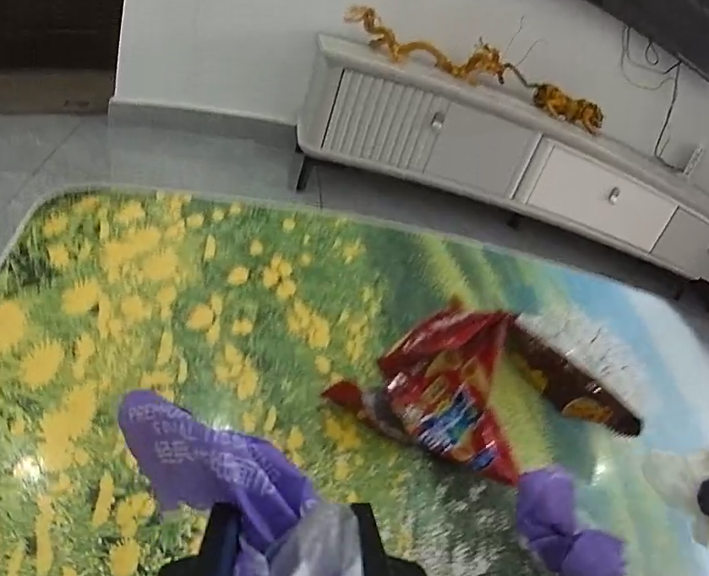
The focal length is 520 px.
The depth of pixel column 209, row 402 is 0.22 metres.
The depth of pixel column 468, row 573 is 0.19 metres.
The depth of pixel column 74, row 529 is 0.15 metres.
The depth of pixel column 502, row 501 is 0.22 metres.
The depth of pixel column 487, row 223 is 1.62 metres.
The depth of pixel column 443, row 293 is 0.34 metres.
